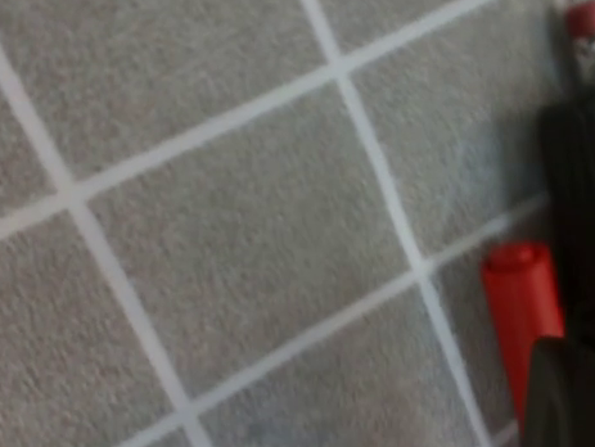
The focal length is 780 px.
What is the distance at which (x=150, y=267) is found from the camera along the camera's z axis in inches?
4.88

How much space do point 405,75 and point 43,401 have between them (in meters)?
0.080

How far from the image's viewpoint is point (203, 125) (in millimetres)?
125

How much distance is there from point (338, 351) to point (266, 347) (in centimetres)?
1.4

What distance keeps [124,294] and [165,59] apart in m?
0.037

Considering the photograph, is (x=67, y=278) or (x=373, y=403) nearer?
(x=67, y=278)

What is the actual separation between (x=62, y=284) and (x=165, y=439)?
0.100 feet

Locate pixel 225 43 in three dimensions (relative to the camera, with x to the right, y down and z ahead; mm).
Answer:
(-11, -29, 125)

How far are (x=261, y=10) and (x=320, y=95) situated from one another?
0.66 inches

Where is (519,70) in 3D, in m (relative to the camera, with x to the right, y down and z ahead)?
(0.042, -0.029, 0.146)

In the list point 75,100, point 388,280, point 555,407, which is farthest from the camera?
point 388,280

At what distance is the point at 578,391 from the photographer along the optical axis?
0.094 m

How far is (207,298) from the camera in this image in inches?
5.02

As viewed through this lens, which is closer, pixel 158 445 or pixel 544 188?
pixel 158 445

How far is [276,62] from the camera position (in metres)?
0.129

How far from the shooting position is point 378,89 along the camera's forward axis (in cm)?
13.6

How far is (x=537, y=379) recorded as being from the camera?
0.333 feet

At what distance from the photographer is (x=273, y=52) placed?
12.8 cm

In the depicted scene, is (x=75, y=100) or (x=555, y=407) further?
(x=75, y=100)

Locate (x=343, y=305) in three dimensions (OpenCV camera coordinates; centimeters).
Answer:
(0.8, 1.4, 13.7)

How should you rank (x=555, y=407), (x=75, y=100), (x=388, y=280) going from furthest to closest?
(x=388, y=280) > (x=75, y=100) > (x=555, y=407)

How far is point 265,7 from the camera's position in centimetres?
12.7

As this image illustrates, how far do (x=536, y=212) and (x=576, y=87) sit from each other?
0.085 ft
